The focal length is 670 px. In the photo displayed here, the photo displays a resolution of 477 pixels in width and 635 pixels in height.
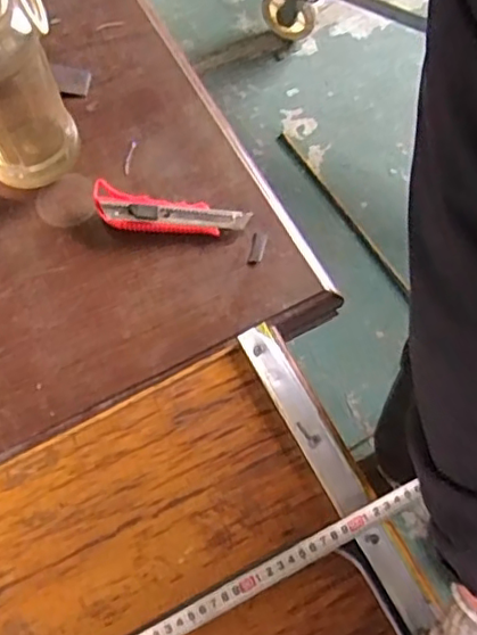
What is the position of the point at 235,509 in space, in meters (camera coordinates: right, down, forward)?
(-0.003, 0.161, 0.558)

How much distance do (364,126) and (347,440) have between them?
0.770 metres

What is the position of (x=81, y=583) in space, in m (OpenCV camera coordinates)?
(-0.128, 0.217, 0.537)

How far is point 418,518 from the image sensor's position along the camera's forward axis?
1.245 metres

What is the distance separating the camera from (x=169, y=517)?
55.5 centimetres

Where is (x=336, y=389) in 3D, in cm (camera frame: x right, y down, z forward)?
(20.0, 14.8, 137.2)

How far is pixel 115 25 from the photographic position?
2.506 feet

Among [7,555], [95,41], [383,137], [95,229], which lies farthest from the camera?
[383,137]

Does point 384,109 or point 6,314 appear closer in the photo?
point 6,314

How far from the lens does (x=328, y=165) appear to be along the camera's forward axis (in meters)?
1.584

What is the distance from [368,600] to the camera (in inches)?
20.86

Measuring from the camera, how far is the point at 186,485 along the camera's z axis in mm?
564

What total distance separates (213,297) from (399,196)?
104.9 cm

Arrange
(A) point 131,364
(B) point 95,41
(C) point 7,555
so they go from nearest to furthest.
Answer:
(C) point 7,555 → (A) point 131,364 → (B) point 95,41

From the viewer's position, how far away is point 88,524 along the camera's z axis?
551mm

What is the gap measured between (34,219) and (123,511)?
1.003 feet

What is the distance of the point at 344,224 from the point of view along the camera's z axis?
4.998 ft

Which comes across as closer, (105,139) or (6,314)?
(6,314)

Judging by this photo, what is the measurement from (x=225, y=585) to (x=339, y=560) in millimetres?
94

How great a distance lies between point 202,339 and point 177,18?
4.577 feet

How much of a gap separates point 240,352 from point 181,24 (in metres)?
1.401

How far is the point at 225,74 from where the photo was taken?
169.4 centimetres

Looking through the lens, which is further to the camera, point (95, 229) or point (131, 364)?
point (95, 229)
